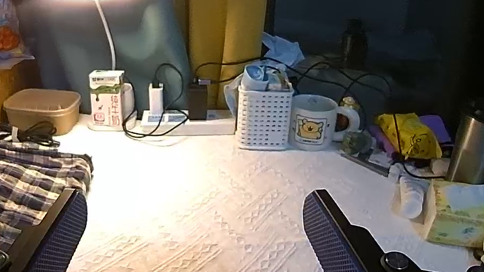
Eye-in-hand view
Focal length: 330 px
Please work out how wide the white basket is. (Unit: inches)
approx. 3.7in
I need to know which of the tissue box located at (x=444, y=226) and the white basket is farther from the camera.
the white basket
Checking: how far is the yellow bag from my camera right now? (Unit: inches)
approx. 18.7in
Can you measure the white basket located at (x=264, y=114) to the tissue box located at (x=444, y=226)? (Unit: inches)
approx. 14.0in
